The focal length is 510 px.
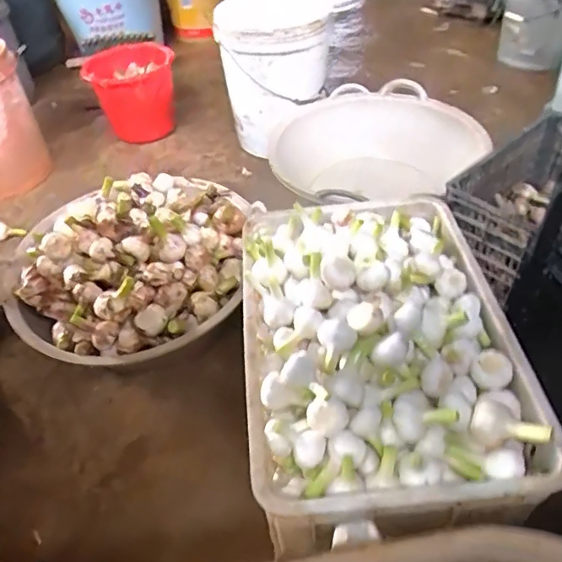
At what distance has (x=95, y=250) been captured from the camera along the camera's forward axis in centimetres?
98.1

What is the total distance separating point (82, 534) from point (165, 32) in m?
2.483

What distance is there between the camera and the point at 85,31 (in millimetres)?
2251

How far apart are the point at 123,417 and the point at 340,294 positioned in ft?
1.777

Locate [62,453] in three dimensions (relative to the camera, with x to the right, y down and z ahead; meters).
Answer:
(-0.411, 0.324, 0.952)

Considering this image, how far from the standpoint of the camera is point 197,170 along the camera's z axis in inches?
65.26

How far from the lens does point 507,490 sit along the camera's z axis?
0.543m

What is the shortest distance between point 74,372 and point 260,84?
0.889 metres

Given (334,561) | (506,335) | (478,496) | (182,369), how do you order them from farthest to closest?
(182,369) > (506,335) > (478,496) > (334,561)

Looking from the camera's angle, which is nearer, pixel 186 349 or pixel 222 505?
pixel 222 505

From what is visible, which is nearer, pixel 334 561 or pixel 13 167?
pixel 334 561

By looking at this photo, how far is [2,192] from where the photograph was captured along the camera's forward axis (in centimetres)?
155.2

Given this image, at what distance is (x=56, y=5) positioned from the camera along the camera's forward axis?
2.326m

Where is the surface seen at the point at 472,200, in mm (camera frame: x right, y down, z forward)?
(365, -154, 968)

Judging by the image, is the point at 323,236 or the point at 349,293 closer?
the point at 349,293

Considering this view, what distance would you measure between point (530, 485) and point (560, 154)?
86.7cm

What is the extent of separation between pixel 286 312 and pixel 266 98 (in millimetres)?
905

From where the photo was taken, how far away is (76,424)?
1.003 metres

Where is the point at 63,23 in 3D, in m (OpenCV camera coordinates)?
(-1.005, -1.192, 2.344)

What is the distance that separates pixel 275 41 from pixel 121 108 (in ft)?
2.041

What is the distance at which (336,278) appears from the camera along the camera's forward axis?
695 millimetres

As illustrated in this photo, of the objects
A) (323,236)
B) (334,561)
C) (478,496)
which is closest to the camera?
(334,561)

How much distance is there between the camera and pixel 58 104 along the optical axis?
2094mm
